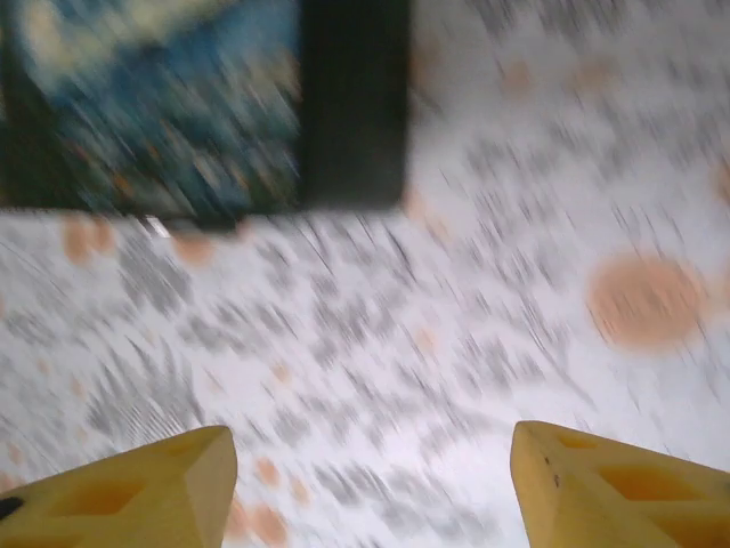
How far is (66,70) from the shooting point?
0.20m

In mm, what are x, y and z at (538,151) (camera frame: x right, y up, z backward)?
(72, 51, -186)

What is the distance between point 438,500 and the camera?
0.23 metres

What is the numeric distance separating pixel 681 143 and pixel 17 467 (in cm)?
63.2

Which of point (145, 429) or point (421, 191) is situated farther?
point (145, 429)

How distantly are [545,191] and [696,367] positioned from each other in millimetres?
88

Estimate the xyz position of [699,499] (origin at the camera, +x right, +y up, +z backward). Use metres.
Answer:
(0.046, -0.031, -0.061)

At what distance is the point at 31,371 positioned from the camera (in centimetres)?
43.3

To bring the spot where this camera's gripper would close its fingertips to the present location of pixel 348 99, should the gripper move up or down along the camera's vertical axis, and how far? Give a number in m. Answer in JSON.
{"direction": "up", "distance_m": 0.098}

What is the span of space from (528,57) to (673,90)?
5.6 centimetres

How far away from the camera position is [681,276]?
166 mm

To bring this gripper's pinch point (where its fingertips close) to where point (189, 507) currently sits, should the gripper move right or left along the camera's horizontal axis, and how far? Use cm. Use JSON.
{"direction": "left", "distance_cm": 3.0}

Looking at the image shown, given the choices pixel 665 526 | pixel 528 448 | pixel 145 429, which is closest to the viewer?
pixel 665 526

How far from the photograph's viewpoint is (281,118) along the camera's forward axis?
14.4 cm

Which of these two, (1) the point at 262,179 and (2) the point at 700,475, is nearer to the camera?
(2) the point at 700,475

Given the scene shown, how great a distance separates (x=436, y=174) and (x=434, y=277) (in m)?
0.05

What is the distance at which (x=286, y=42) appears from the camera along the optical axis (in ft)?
0.46

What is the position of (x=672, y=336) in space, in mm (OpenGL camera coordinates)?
(117, -24, -169)

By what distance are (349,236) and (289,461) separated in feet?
0.48

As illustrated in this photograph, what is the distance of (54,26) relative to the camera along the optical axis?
202 mm

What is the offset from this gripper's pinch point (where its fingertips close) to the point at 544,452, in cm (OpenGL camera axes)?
(2.9, 0.5, 1.7)

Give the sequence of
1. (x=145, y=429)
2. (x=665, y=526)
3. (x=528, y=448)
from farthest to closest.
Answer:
(x=145, y=429), (x=528, y=448), (x=665, y=526)

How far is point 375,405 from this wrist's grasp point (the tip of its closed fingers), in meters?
0.15

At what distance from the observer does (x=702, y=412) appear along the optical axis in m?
0.17

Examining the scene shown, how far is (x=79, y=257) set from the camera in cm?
36.9

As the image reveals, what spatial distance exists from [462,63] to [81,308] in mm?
359

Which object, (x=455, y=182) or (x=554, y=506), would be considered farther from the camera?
(x=455, y=182)
